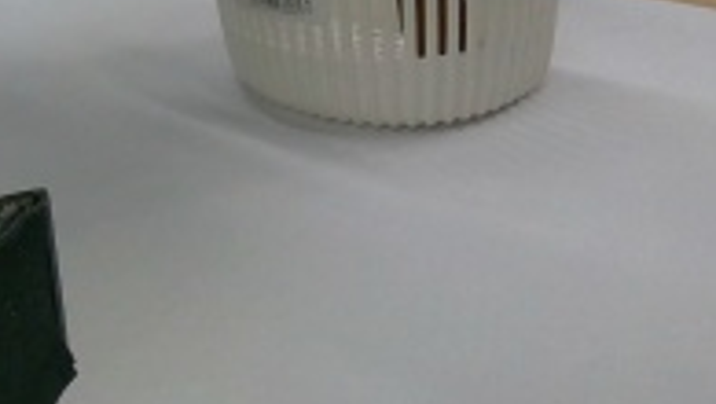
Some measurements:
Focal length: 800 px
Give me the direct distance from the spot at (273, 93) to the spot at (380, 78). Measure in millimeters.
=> 51mm.
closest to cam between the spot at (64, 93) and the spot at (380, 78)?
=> The spot at (380, 78).
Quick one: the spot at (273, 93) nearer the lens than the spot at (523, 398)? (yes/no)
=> No.
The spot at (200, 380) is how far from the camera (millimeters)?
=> 208mm.
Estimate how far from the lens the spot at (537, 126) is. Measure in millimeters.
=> 310mm.
